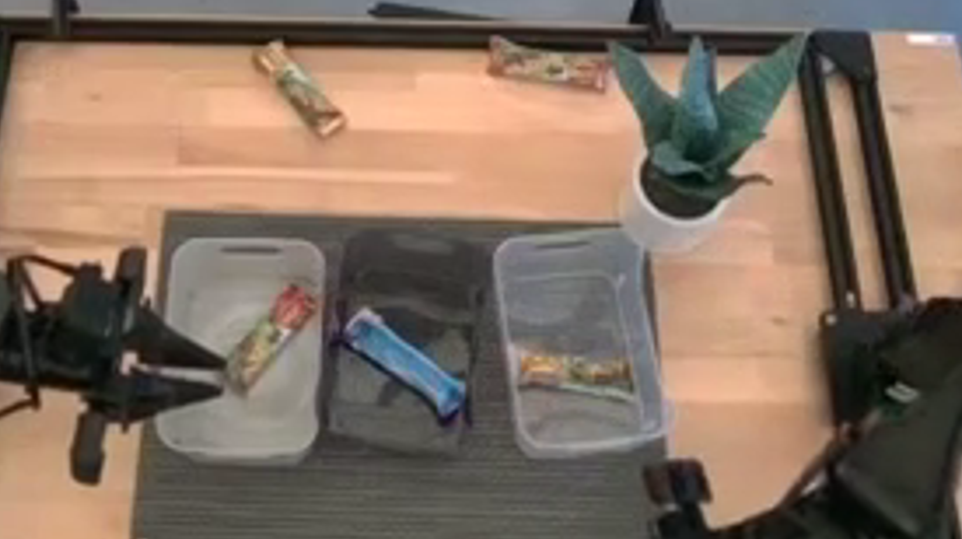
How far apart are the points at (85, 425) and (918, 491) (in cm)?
54.9
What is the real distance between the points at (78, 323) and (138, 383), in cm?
7.2
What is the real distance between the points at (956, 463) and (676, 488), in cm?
21.2
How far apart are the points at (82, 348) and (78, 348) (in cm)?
0.3
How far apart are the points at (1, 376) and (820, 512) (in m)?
0.576
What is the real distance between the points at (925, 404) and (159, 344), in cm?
53.4
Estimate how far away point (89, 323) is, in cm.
76.9
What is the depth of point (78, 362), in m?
0.796
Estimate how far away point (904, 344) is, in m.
0.907
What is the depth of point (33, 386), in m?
0.837
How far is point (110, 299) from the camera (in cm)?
78.6
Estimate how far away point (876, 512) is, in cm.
70.5
